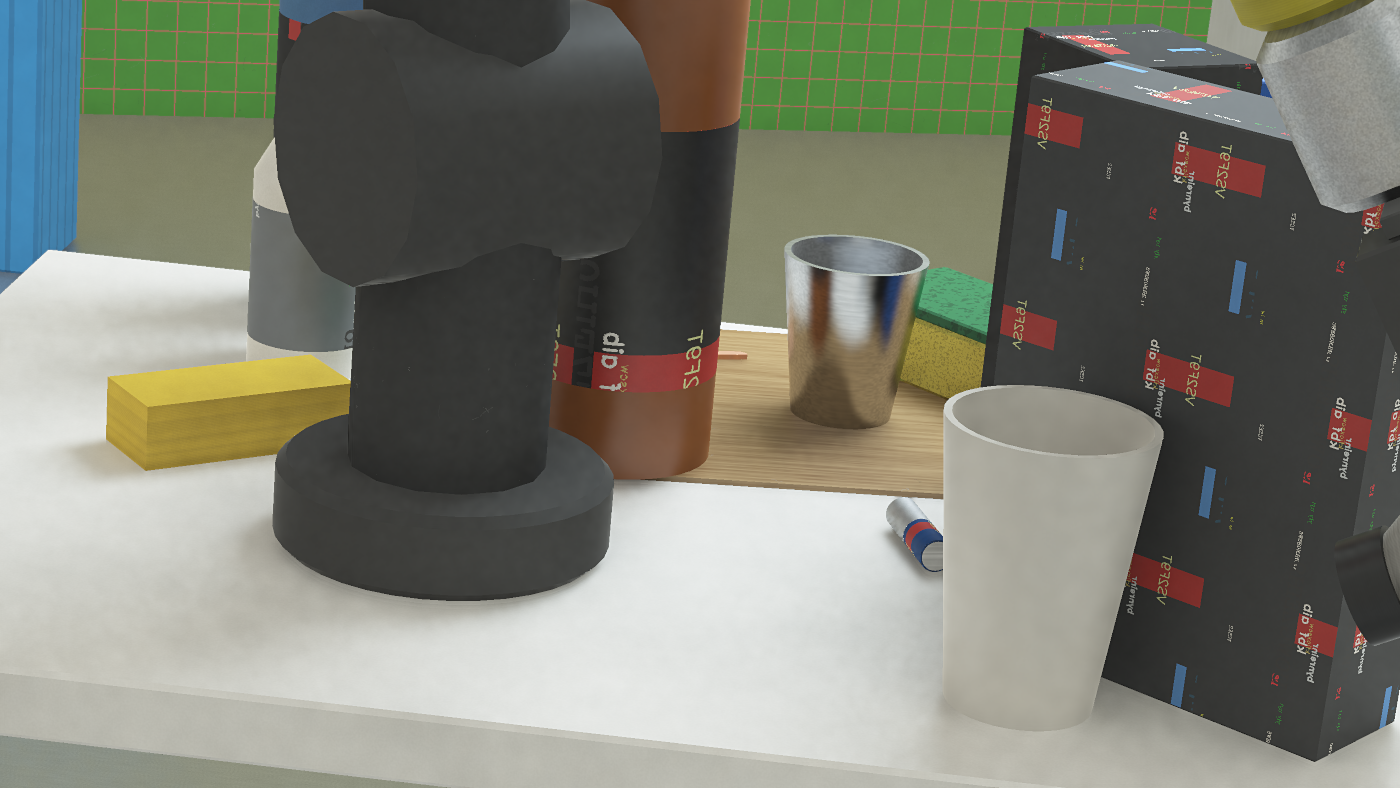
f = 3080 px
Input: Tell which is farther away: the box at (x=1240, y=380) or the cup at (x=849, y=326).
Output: the cup
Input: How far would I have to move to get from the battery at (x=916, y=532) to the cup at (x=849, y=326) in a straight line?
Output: approximately 0.5 ft
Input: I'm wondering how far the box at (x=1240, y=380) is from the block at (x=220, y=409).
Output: approximately 1.5 ft
